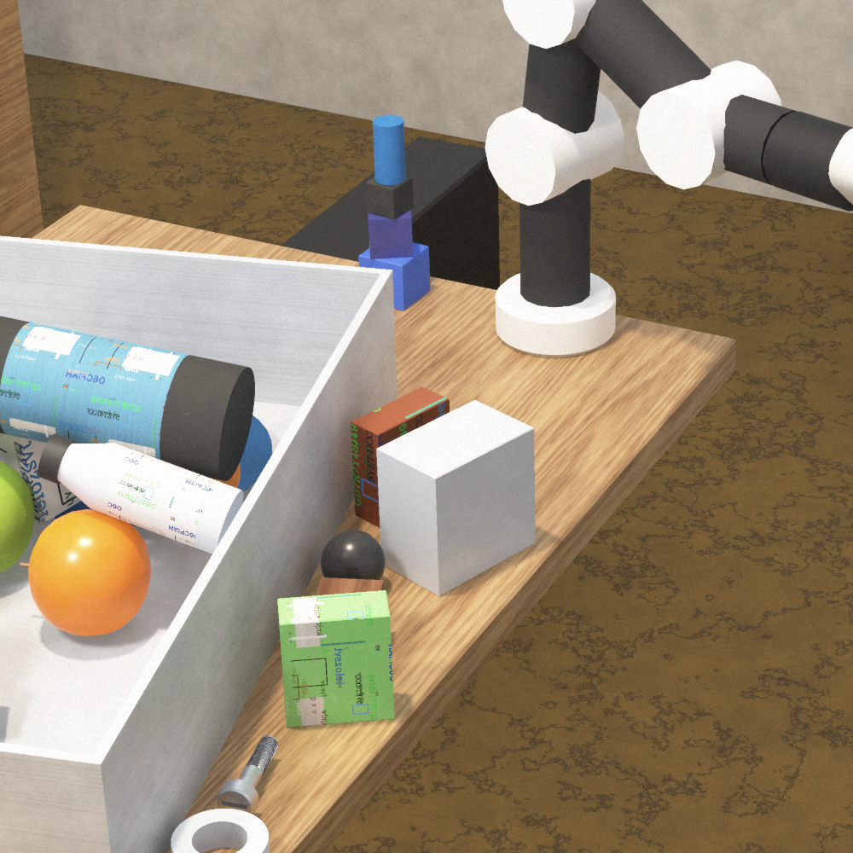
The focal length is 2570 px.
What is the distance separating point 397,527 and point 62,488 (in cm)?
23.7

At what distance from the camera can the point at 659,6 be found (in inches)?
169.35

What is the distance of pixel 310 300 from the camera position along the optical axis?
188.0cm

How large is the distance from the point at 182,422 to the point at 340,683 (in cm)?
20.4

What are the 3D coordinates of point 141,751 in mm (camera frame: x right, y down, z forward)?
(-157, 179, 1417)

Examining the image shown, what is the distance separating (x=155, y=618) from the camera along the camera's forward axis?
1.684 m

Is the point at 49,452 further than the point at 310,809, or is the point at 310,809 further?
the point at 49,452

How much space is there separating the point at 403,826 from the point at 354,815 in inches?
54.64

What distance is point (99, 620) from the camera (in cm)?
163.2

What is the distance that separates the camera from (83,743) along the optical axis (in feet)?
5.143

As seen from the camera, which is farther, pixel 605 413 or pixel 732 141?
pixel 605 413

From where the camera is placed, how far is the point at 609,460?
6.073 ft

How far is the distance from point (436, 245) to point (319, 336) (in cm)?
137.2

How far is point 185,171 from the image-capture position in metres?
4.524

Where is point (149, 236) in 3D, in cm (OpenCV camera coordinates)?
(-23.7, -16.2, 220.0)

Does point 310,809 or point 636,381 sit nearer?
point 310,809

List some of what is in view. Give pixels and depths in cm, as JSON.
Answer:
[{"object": "ball", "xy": [353, 556], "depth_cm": 168.2}, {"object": "cylinder", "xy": [389, 149], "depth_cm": 201.6}]

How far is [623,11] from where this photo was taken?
72.33 inches
